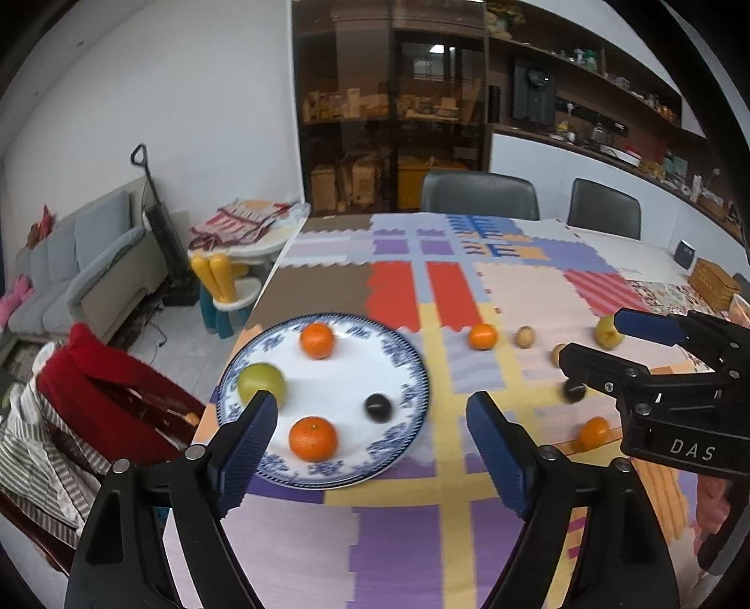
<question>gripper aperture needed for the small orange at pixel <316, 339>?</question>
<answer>38 mm</answer>
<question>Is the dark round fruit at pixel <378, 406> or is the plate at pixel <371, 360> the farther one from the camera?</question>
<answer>the plate</answer>
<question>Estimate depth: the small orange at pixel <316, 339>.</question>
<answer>300 mm</answer>
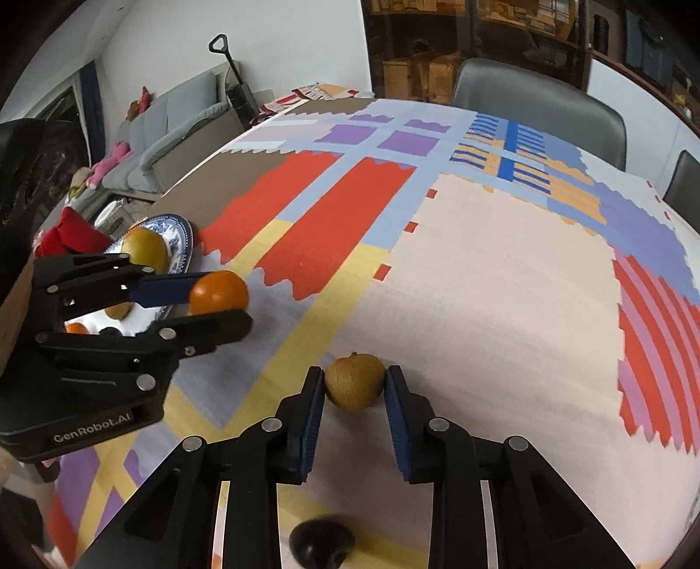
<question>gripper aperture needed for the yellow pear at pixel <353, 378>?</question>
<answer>24 mm</answer>
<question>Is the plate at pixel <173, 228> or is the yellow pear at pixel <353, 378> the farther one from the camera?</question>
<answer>the plate</answer>
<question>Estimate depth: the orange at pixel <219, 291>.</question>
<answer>122 mm</answer>
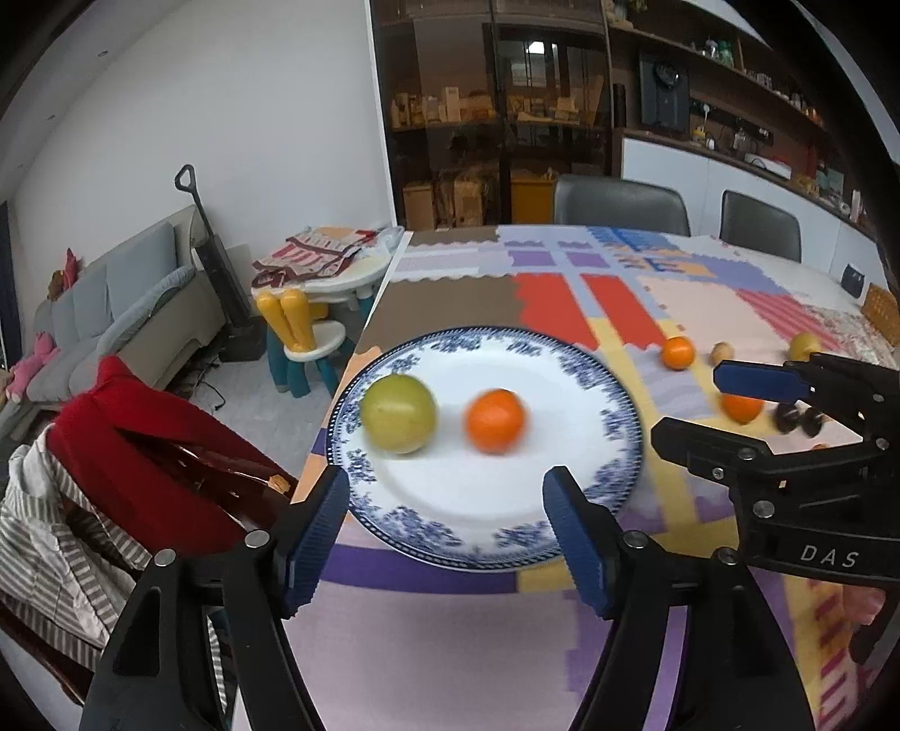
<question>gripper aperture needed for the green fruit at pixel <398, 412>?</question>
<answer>44 mm</answer>
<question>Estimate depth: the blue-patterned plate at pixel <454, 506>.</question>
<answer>190 mm</answer>
